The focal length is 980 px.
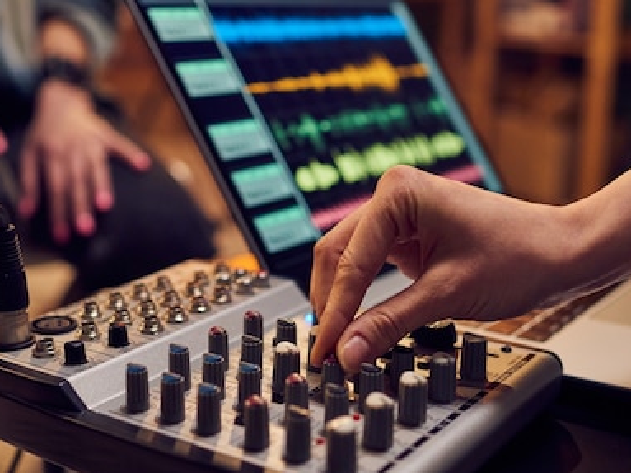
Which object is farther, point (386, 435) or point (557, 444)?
point (557, 444)

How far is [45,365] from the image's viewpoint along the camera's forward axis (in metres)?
0.52

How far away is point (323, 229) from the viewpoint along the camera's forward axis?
0.76 metres

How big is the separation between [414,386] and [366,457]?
0.16 ft

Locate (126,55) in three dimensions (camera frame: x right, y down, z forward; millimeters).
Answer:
(-868, -831, 4456)

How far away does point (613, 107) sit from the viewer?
2.76 metres

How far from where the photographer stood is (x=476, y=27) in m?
2.94

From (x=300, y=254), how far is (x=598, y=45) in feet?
6.43

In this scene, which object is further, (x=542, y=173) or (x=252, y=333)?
(x=542, y=173)

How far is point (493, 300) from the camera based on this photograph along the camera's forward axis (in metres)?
0.53

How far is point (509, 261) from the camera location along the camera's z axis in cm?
53

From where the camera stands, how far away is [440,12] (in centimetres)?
313

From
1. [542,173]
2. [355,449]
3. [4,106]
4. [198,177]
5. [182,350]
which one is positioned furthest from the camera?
[198,177]

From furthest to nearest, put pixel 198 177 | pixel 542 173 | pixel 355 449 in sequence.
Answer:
pixel 198 177
pixel 542 173
pixel 355 449

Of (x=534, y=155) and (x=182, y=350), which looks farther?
(x=534, y=155)

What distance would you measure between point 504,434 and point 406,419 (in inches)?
2.6

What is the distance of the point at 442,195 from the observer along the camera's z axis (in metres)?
0.53

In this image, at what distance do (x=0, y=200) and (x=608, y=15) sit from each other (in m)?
1.89

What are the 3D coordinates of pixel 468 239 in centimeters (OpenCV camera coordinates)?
(8, 0, 52)

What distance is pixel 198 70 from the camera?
727mm

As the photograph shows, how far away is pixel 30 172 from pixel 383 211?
597mm

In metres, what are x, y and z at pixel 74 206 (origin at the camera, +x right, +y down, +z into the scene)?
(-0.25, -0.03, 1.00)

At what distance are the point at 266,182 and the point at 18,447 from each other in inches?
11.2
